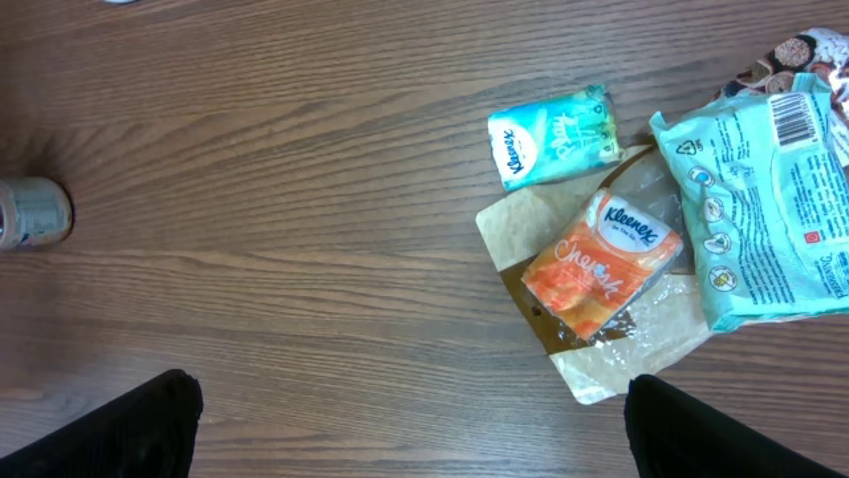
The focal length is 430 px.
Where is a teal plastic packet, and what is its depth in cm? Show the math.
Pixel: (552, 137)
Endpoints: (494, 156), (613, 122)
Span in the image = √((613 − 494)² + (156 − 122)²) = 124 px
Physical span ≈ 7.2 cm
Distance = focal length × physical span / span in the image = 430 × 7.2 / 124 = 25.0 cm
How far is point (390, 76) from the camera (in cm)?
31.7
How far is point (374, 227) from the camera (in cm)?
33.6
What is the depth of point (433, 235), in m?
0.32
